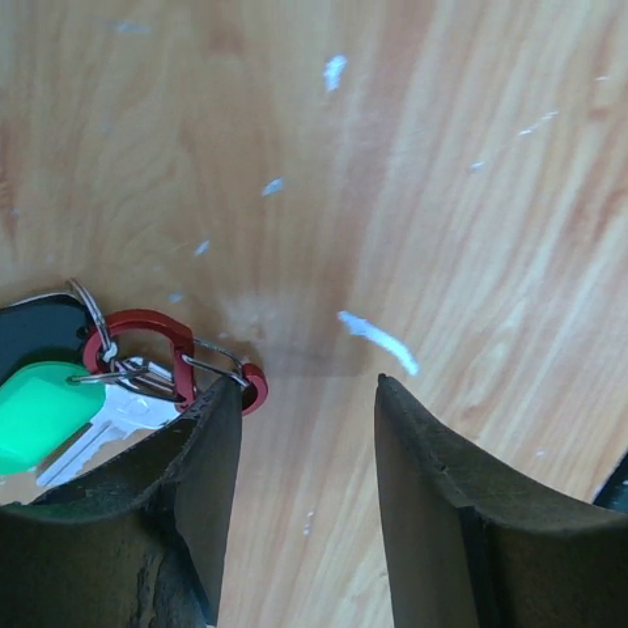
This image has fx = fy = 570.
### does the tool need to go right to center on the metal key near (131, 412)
No.

